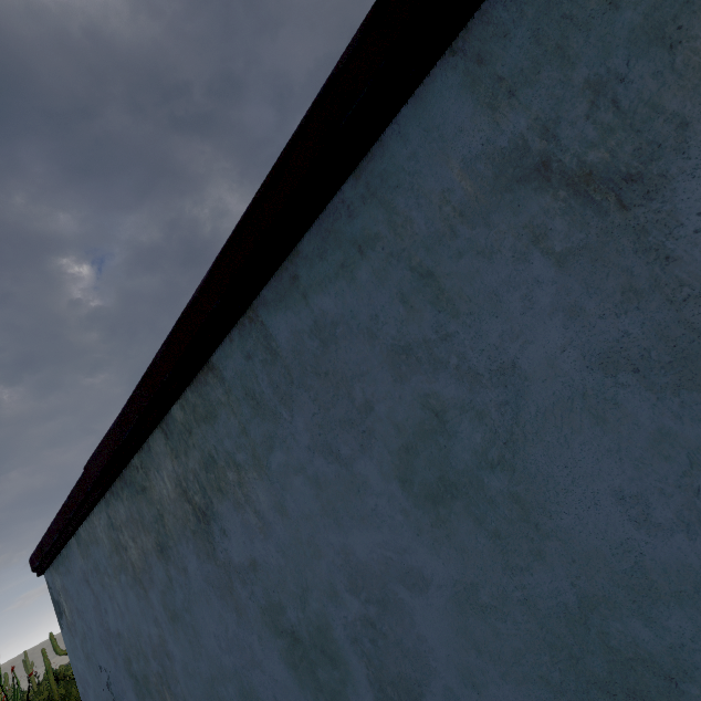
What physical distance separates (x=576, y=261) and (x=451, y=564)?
1075mm

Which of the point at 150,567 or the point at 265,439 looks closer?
the point at 265,439

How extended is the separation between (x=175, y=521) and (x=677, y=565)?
2587 millimetres

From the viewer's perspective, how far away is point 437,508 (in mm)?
1269

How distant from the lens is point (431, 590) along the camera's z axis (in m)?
1.32

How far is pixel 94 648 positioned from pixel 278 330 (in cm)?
447

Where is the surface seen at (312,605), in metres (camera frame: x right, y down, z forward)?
(-0.18, 1.22, 1.70)

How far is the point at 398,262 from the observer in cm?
125

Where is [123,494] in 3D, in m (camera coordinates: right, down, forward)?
(-1.83, 1.16, 2.85)

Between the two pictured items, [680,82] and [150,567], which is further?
[150,567]

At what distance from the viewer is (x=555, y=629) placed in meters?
1.08

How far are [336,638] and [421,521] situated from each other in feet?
2.73

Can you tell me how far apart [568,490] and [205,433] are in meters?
1.82

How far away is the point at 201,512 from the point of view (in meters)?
2.19

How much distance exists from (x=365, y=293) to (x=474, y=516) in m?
0.87

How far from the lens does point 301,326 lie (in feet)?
5.09

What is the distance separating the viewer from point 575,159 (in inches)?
36.6

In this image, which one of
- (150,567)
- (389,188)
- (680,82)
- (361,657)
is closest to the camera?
(680,82)

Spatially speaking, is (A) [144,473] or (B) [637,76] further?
(A) [144,473]

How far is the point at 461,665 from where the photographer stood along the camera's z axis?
128 centimetres

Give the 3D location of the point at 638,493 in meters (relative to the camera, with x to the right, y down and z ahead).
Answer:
(0.76, 0.38, 0.93)

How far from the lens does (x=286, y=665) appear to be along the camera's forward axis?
1.87 meters

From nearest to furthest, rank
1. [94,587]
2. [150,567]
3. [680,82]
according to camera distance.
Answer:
[680,82], [150,567], [94,587]
